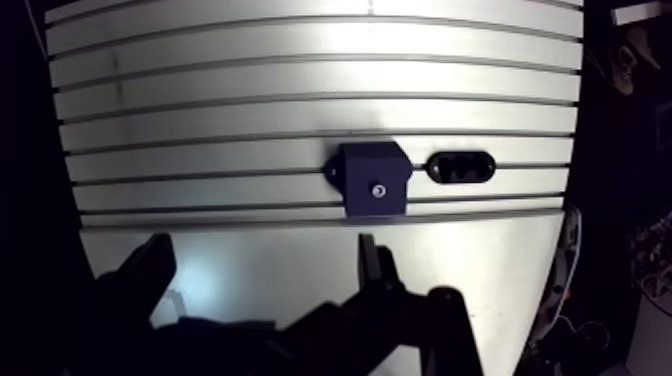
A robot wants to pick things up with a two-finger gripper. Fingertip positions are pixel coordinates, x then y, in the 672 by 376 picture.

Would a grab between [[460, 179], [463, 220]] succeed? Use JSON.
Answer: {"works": false, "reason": "finger_hits_object"}

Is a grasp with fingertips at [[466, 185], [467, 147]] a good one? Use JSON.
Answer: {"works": true}

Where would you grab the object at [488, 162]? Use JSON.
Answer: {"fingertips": [[458, 185], [467, 148]]}

